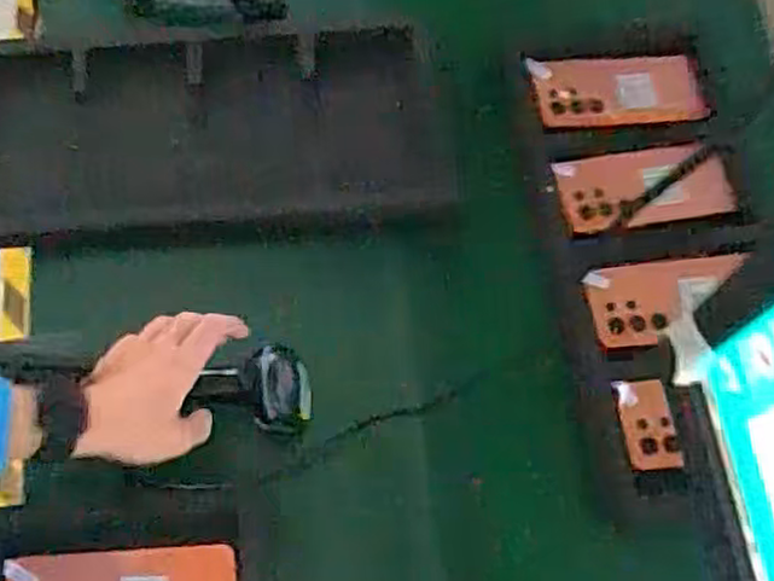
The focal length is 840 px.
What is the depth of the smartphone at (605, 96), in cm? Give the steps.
Edge pixels: (532, 95), (703, 92)
Real size across the line of sight ≈ 17.7 cm
Apparent size = sqrt((703 - 532)^2 + (95 - 92)^2) = 171 px
Depth = focal length * real size / apparent size = 840 * 17.7 / 171 = 86.9 cm
